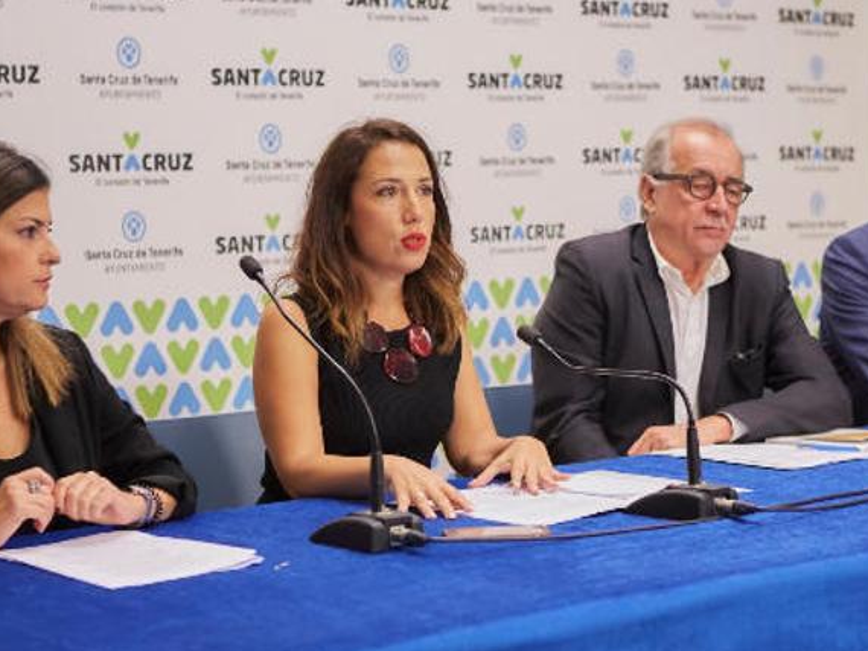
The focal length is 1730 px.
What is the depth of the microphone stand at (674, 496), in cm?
261.7
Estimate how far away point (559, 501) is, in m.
2.794
